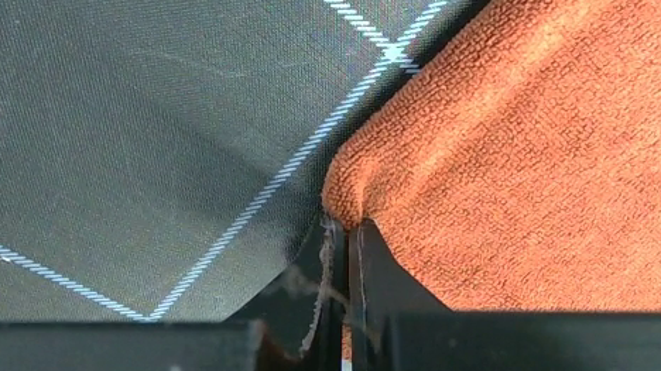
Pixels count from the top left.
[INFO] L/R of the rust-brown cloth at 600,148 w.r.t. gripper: right
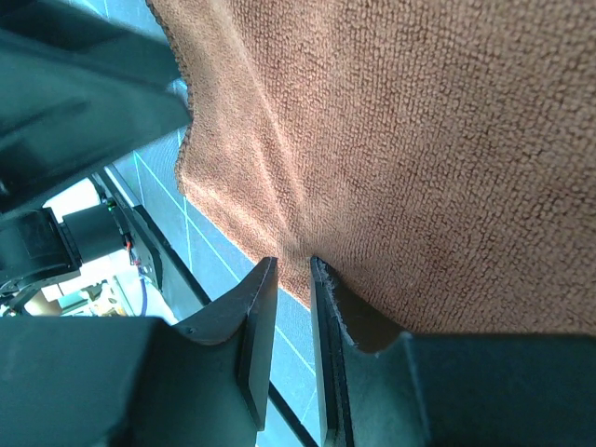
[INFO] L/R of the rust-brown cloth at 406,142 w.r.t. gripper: right
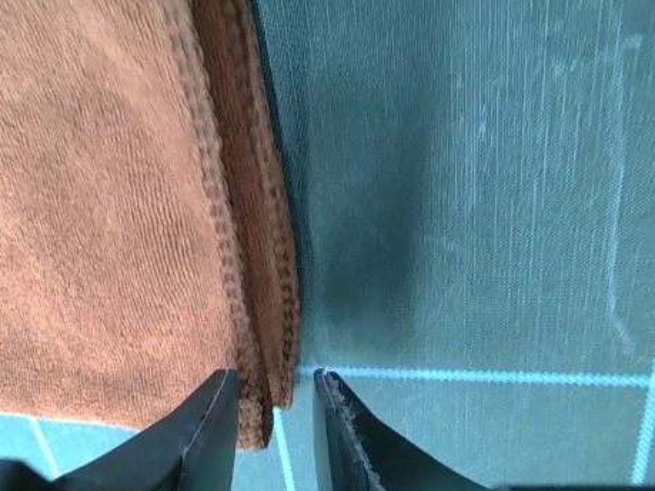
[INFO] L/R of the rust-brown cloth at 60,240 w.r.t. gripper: left
